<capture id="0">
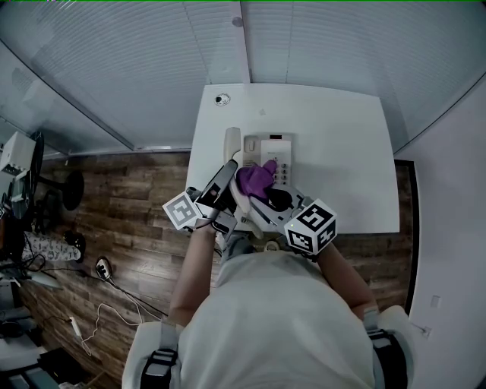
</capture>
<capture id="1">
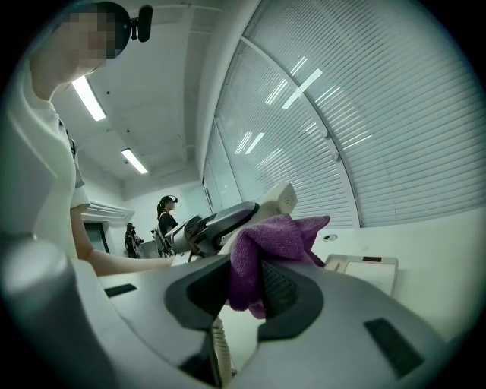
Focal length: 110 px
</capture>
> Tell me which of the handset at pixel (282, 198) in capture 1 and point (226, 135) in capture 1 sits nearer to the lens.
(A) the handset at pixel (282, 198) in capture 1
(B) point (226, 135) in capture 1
(A) the handset at pixel (282, 198) in capture 1
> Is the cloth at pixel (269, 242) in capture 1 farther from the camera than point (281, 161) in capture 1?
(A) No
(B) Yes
(A) No
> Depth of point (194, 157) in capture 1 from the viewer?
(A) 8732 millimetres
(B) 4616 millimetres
(B) 4616 millimetres
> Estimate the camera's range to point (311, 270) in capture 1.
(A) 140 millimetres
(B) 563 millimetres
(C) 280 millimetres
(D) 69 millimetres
(D) 69 millimetres
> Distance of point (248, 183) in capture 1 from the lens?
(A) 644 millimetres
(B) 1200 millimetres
(B) 1200 millimetres
